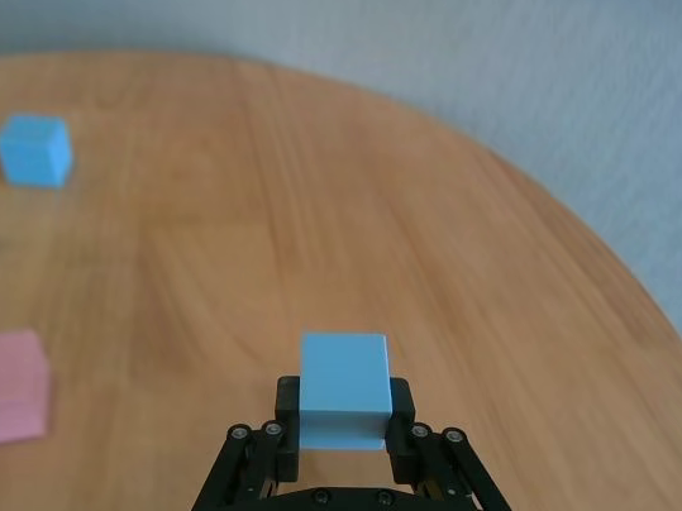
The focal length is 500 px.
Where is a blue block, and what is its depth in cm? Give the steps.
Position in the image: (346, 394)
Opposite edges: (346, 334), (346, 449)
Apparent size = 449 - 334 = 115 px
Actual size: about 3.8 cm
Distance = focal length * actual size / apparent size = 500 * 3.8 / 115 = 16.5 cm
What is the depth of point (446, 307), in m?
0.278
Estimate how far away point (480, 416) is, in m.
0.231
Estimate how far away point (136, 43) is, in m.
0.513
